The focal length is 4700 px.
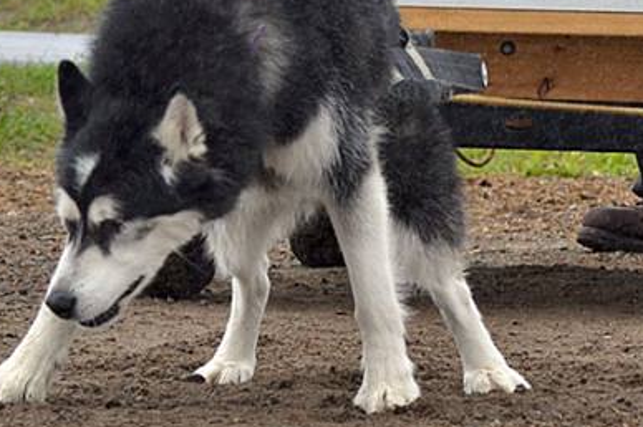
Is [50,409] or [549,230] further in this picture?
[549,230]

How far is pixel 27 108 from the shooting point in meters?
20.6

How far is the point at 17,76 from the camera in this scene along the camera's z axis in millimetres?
21680

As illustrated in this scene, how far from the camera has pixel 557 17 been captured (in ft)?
38.3

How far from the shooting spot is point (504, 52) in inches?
476

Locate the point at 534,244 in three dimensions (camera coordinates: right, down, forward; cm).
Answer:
(72, 10, 1580)

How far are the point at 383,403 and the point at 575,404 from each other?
414 mm

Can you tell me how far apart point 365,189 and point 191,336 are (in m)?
1.83

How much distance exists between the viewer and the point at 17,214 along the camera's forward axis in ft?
53.8

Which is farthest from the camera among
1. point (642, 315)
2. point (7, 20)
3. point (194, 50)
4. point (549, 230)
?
point (7, 20)

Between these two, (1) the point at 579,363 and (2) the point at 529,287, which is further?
(2) the point at 529,287

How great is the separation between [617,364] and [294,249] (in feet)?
11.1

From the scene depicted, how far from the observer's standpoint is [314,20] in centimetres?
998

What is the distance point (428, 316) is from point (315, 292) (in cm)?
71

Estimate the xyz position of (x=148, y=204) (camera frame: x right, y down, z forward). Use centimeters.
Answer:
(-35, -2, 941)

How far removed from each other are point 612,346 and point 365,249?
1520 mm

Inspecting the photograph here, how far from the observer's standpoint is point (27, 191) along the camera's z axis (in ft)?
56.8

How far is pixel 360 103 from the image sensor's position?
1010cm

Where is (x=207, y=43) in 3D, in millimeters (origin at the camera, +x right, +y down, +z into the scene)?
(-229, -342, 9451)

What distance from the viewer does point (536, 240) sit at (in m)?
16.0

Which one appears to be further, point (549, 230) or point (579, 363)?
point (549, 230)

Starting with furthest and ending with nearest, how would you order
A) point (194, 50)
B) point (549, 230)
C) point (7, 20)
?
1. point (7, 20)
2. point (549, 230)
3. point (194, 50)

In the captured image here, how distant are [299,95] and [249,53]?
26 cm
